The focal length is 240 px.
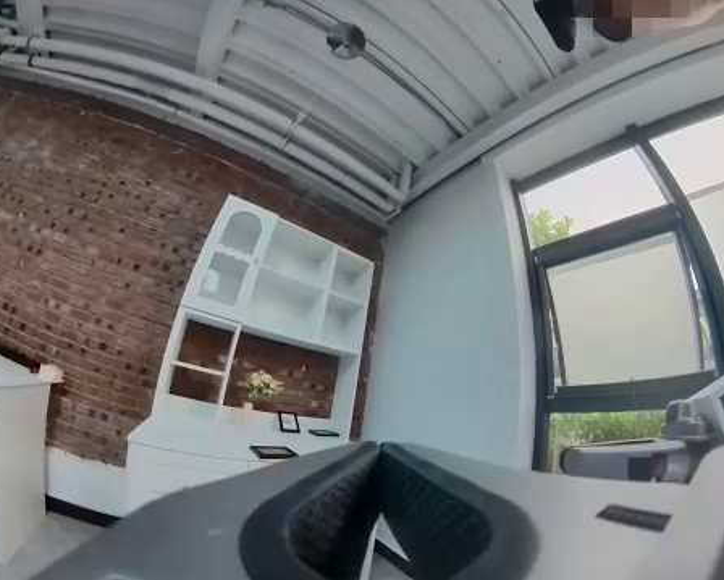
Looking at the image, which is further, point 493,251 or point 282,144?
point 282,144

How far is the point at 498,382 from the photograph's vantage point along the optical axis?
3.129 feet

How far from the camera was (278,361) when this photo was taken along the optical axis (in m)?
1.425

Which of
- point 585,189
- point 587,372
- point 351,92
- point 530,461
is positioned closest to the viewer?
point 530,461

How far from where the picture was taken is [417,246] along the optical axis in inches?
72.70

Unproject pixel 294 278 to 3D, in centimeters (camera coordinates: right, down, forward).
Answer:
(-36.3, -6.5, 130.8)

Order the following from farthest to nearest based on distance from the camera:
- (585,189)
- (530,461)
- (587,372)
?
(585,189)
(587,372)
(530,461)

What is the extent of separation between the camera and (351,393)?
132.4 cm

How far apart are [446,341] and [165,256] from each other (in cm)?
167.8

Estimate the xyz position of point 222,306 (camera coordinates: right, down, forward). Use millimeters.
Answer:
(-646, 64, 1048)

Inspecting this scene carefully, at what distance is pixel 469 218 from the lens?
1.497 meters

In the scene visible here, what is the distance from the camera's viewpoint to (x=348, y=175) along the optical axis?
1.775 meters

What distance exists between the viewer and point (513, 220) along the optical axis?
1.324 meters

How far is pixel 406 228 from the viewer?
2068 millimetres

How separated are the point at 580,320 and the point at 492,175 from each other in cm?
105.4

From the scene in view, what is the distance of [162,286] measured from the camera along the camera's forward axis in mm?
1159

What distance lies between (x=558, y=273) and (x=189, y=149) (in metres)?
2.527

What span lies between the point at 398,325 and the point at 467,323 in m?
0.566

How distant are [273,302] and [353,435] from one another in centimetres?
105.4

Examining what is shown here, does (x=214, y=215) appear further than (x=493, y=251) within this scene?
Yes

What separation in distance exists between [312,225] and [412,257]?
80.1 centimetres

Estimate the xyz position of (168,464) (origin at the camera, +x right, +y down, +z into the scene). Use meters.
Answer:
(-0.581, 0.494, 0.504)

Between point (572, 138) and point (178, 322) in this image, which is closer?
point (178, 322)
